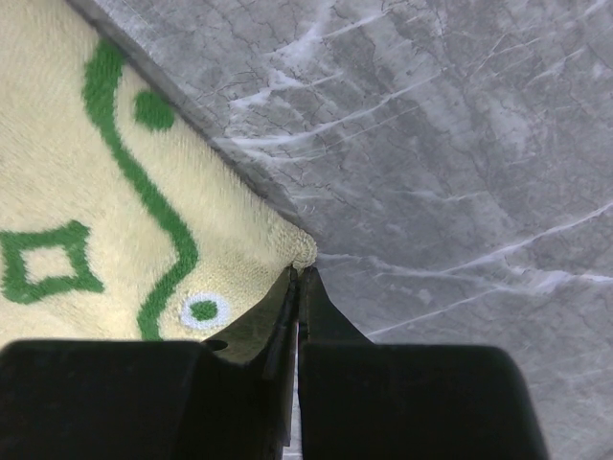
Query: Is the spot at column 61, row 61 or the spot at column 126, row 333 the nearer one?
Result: The spot at column 61, row 61.
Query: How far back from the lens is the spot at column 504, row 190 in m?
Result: 0.138 m.
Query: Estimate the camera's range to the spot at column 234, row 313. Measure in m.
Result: 0.156 m.
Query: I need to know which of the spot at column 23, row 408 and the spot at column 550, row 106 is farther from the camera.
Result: The spot at column 550, row 106.
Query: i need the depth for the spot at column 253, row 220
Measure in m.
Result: 0.135 m.
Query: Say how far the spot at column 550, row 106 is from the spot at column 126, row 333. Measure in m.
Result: 0.183 m.
